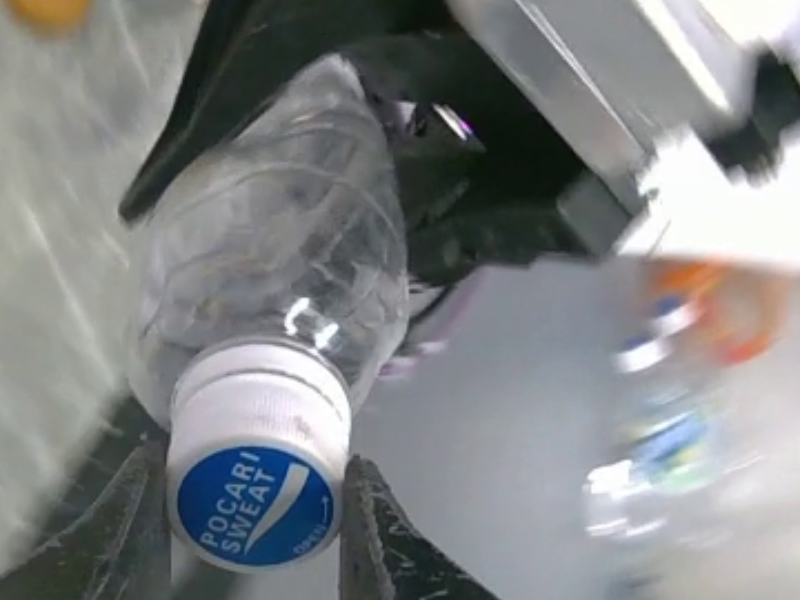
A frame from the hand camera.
> In the real world, how wide is the cap at column 258, row 416?
0.027 m.
> What depth would a depth sensor at the camera report for the cap at column 258, row 416?
(a) 0.130 m
(b) 0.071 m
(a)
